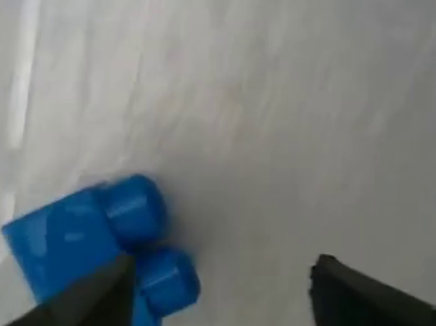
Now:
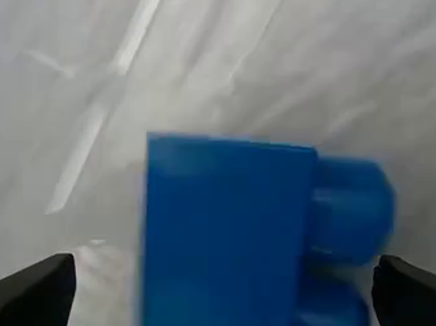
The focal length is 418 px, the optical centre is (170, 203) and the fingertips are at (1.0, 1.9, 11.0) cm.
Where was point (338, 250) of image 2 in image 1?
[138, 234]
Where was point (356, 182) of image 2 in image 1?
[131, 191]
